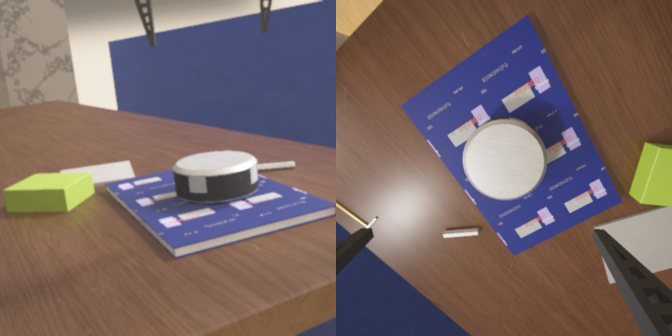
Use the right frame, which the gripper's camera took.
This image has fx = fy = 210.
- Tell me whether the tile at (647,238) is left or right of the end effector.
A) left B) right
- B) right
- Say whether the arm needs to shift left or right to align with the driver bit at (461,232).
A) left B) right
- A) left
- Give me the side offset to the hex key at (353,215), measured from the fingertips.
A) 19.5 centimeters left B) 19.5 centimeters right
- A) 19.5 centimeters left
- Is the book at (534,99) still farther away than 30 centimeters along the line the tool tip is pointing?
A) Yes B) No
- B) No
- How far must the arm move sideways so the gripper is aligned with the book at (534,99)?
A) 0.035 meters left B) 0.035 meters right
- B) 0.035 meters right
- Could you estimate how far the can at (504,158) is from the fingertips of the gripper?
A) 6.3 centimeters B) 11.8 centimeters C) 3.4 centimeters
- B) 11.8 centimeters
